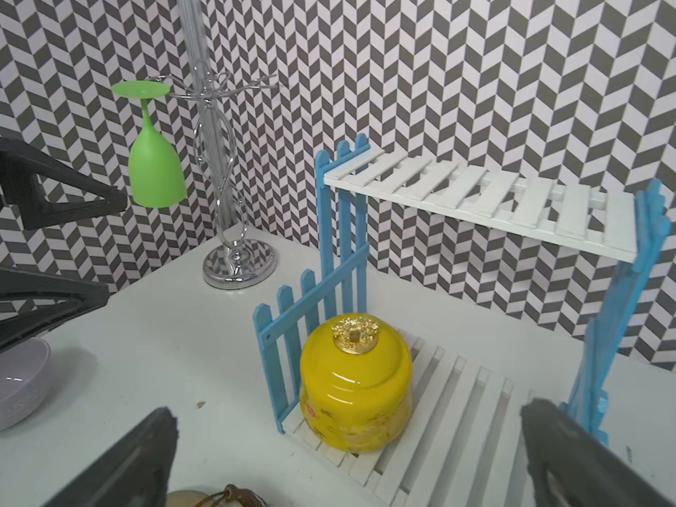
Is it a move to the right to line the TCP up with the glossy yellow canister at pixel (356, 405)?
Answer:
Yes.
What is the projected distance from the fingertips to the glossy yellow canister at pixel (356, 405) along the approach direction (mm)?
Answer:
171 mm.
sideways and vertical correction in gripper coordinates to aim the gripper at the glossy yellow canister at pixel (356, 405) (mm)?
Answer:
Right 25 mm, down 225 mm.
